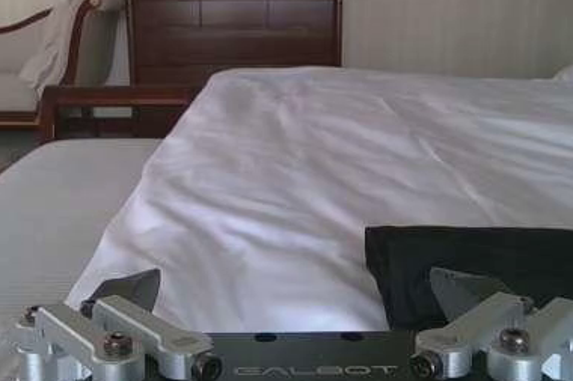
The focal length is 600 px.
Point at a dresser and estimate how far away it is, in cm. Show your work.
Location: (190, 32)
Endpoints: (128, 36), (340, 36)
Span in the image = 340 − 128 = 212 px
Actual span ≈ 113.4 cm
Depth = focal length × actual span ÷ span in the image = 600 × 113.4 ÷ 212 = 320.9 cm
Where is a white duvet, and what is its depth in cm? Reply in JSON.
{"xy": [251, 208], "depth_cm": 65.7}
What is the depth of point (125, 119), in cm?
364.6
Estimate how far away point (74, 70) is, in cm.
297.3
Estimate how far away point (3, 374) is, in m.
0.587
